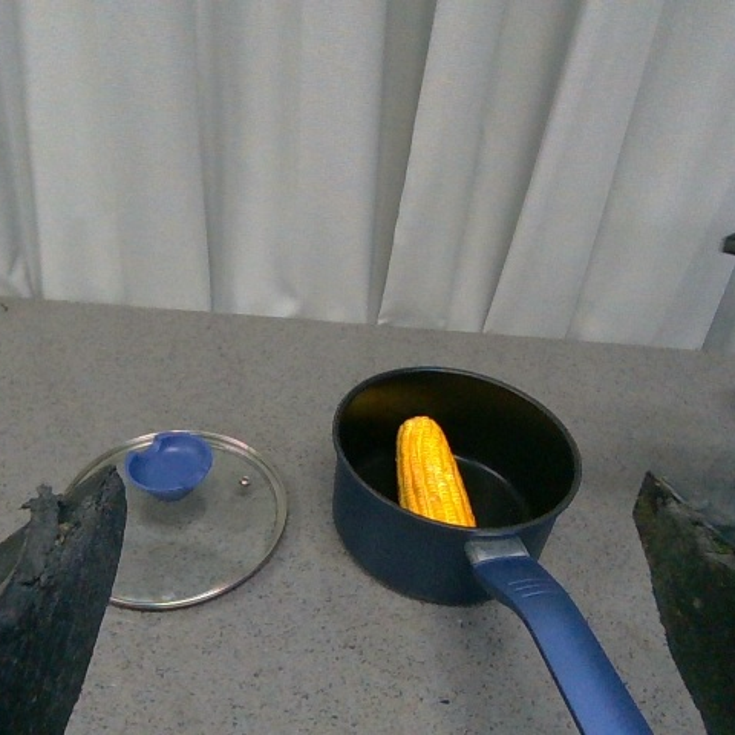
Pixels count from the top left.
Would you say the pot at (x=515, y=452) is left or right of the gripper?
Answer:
right
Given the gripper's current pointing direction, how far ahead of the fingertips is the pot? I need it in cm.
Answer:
30.9 centimeters
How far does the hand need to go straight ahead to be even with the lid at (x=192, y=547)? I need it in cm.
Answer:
23.9 centimeters
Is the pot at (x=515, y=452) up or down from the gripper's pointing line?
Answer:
down
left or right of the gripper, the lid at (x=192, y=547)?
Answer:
left
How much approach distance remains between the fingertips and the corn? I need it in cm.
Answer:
24.5 centimeters
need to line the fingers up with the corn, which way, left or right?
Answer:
right
